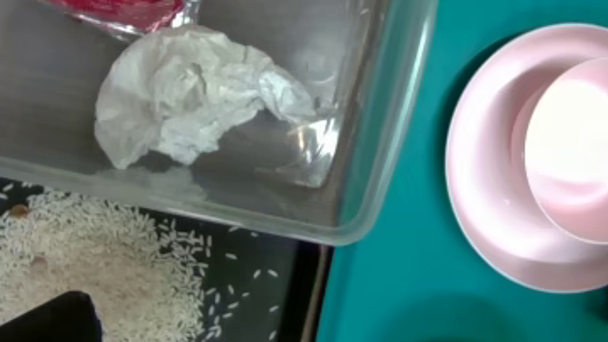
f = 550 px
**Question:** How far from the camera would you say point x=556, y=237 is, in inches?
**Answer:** Around 15.2 inches

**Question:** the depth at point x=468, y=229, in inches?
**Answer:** Around 14.5 inches

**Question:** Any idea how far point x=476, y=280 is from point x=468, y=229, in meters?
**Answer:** Around 0.045 meters

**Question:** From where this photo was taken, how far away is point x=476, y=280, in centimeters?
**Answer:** Around 38.7 centimeters

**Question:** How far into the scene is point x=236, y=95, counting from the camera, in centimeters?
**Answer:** Around 33.5 centimeters

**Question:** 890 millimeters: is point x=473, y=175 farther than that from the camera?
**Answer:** Nope

